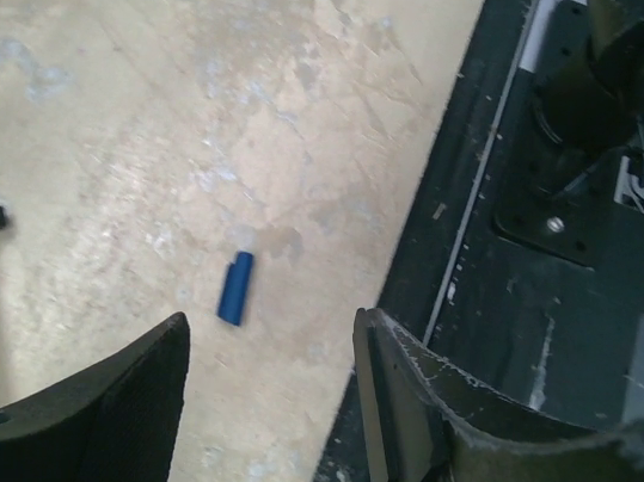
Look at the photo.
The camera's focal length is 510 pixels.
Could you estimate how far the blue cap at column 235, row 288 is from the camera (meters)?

0.285 meters.

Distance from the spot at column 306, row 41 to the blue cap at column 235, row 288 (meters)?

0.183 meters.

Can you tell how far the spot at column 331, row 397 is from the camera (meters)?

0.281 meters.

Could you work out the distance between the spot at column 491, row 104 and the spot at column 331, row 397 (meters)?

0.225 meters.

